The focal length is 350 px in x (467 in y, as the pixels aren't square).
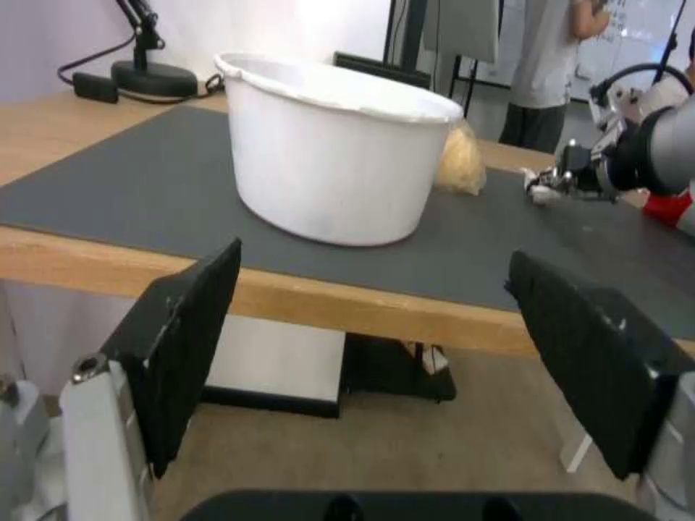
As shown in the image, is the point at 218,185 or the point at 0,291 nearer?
the point at 218,185

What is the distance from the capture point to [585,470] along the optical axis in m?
1.234

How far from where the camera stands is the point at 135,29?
62.3 centimetres

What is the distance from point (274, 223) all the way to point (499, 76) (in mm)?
2969

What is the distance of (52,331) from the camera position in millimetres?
972

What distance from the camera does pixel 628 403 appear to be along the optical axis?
0.080 meters

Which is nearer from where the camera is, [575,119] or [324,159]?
[324,159]

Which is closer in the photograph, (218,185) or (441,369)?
(218,185)

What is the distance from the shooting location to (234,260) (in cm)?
12.3

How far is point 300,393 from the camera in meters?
1.158

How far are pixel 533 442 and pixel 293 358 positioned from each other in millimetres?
913

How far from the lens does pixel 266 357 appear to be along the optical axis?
111.0 cm

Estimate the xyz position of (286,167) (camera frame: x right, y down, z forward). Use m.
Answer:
(-0.046, -0.054, 0.266)

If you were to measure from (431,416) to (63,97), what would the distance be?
1.211 metres

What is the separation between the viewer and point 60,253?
0.230 m

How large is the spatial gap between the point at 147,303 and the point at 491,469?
51.18 inches

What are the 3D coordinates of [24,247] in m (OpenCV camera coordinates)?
(-0.211, -0.008, 0.227)

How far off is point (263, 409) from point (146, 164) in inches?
36.31

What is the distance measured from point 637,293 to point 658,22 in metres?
3.581

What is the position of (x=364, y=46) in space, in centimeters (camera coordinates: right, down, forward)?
(4.0, -37.8, 81.6)

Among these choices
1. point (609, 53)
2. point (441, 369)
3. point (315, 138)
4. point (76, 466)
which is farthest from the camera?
point (609, 53)

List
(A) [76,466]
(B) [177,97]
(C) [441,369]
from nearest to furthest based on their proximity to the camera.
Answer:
(A) [76,466] < (B) [177,97] < (C) [441,369]

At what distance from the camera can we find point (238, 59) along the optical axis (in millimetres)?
344
